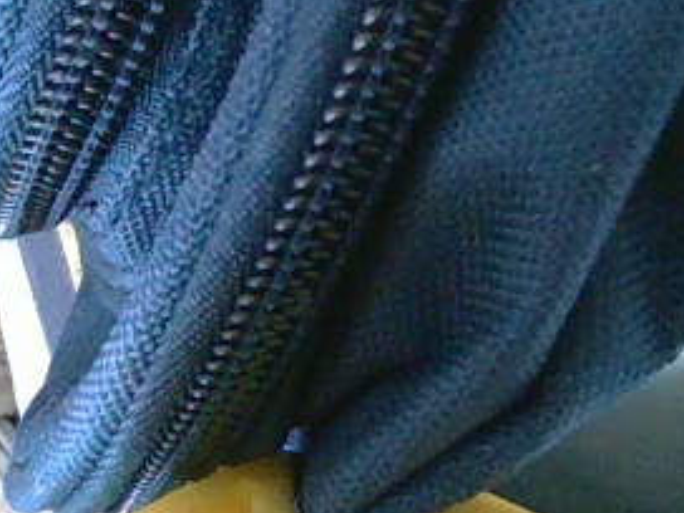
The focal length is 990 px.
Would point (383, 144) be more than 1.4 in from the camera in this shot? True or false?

true

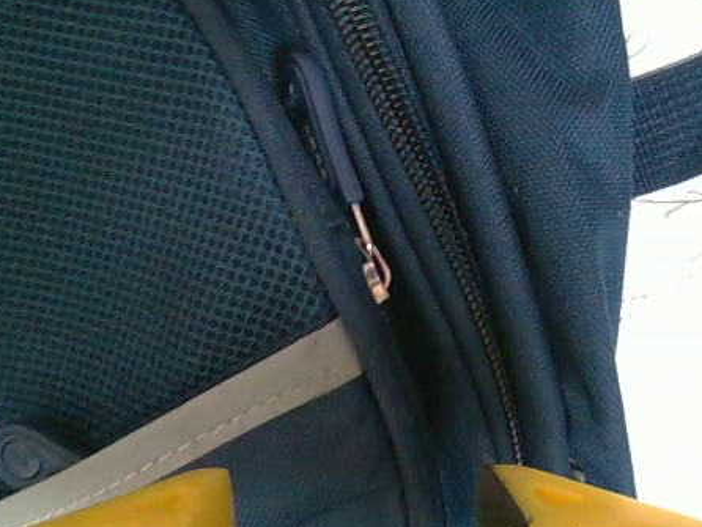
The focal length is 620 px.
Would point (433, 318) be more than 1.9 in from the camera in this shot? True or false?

true

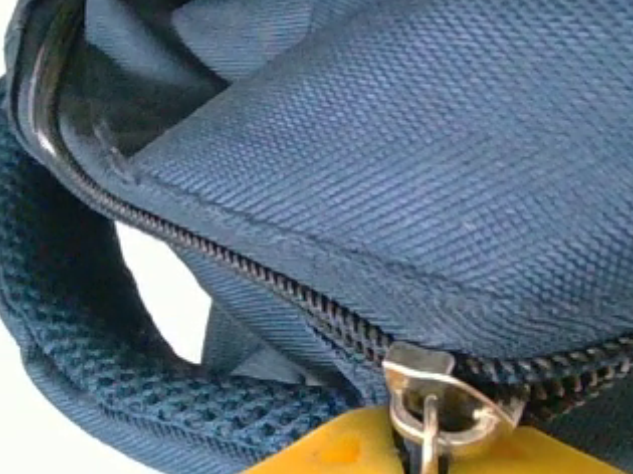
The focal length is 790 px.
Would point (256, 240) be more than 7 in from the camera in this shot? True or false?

false

